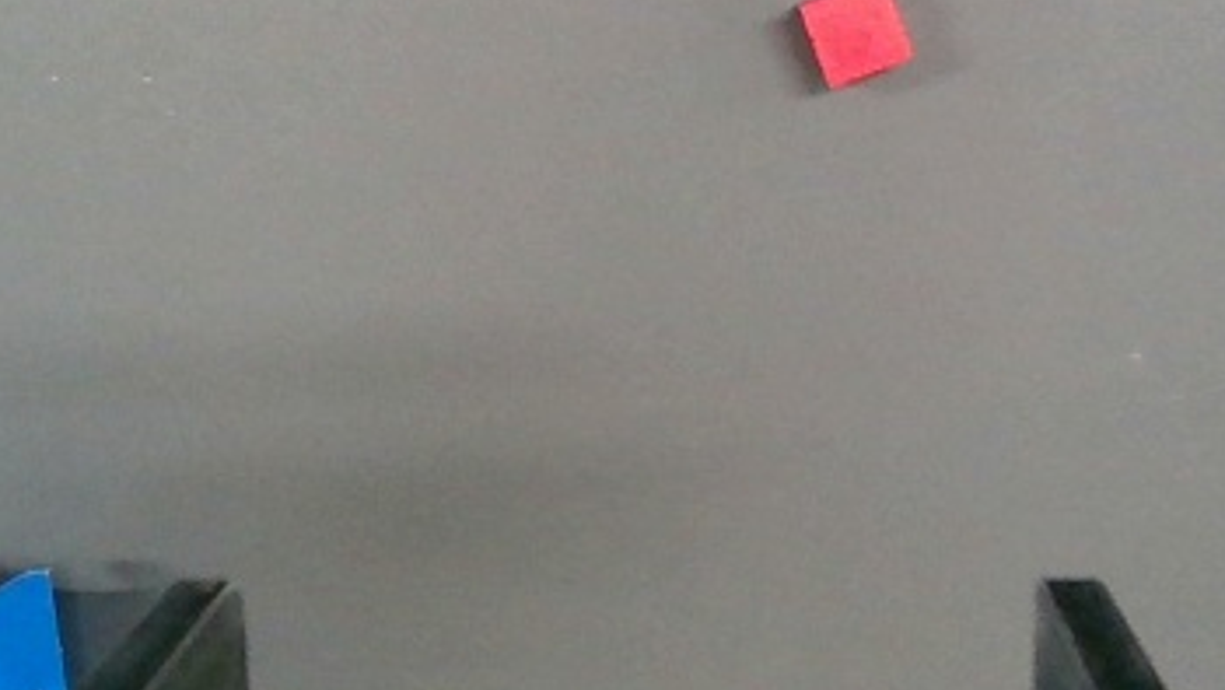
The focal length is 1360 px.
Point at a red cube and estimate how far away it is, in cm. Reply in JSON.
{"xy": [855, 36], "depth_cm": 56.1}
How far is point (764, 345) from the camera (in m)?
0.604
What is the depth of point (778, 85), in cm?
59.0
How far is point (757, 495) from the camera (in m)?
0.613
